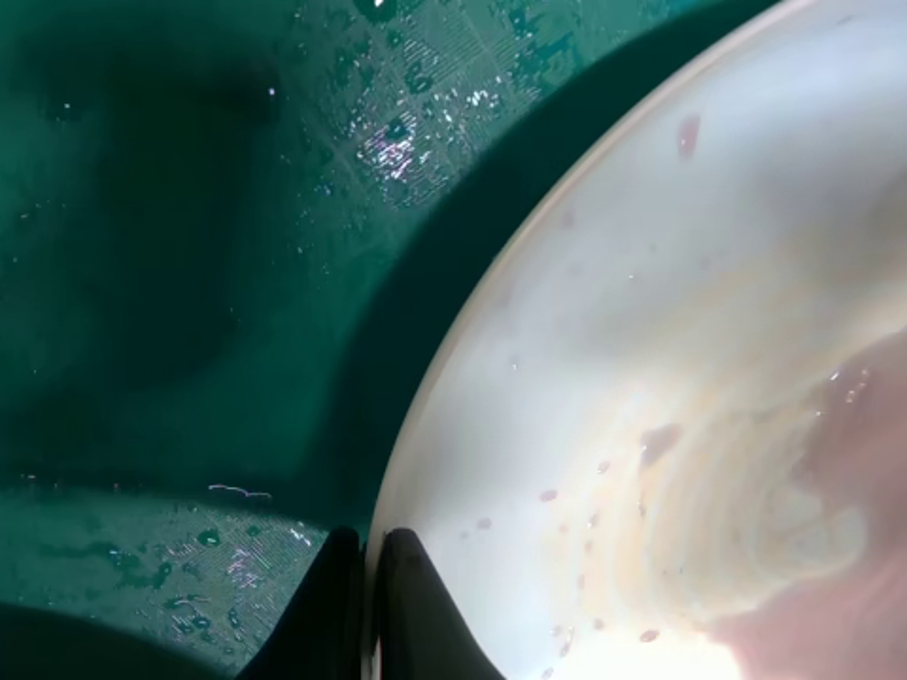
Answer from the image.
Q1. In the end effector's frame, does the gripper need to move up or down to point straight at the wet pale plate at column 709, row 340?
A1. up

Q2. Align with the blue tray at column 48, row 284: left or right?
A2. left

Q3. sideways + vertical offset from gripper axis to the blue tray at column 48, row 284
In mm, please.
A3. 44 millimeters left, then 42 millimeters up

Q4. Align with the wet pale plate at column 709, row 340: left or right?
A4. right

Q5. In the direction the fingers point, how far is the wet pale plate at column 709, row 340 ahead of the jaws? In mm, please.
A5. approximately 19 millimeters

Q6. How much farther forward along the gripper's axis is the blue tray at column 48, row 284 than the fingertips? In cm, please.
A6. approximately 0.9 centimeters

